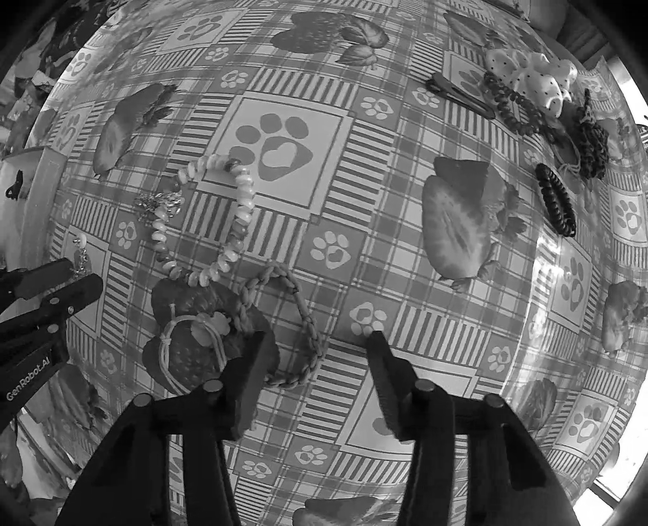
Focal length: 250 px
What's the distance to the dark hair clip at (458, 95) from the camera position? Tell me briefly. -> I'd say 12.0 cm.
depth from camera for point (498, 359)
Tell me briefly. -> Looks like 12.6 cm.
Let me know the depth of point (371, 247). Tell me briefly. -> 12.6 cm or so.
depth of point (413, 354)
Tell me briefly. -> Maybe 12.6 cm.
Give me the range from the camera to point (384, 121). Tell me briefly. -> Close to 12.5 cm.
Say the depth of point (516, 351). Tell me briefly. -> Around 12.6 cm.
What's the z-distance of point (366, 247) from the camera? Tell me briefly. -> Its depth is about 12.6 cm.
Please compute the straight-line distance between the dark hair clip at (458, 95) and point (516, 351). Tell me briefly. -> I'd say 18.3 cm.
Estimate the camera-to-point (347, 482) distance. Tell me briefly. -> It's 12.7 cm away.
